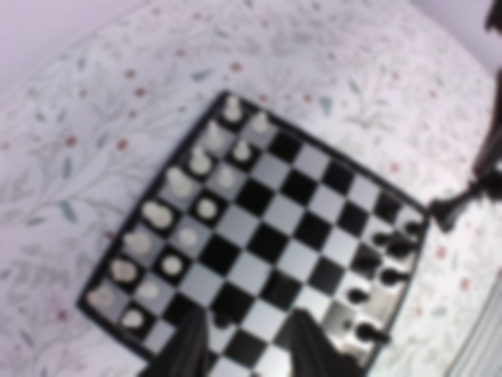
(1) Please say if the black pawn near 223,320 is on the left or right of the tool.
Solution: Left for the black pawn near 223,320.
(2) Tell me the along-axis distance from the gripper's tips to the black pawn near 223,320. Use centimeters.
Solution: That'd be 7.6 cm.
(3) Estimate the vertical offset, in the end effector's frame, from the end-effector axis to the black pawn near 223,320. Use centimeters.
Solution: About 10.8 cm down.
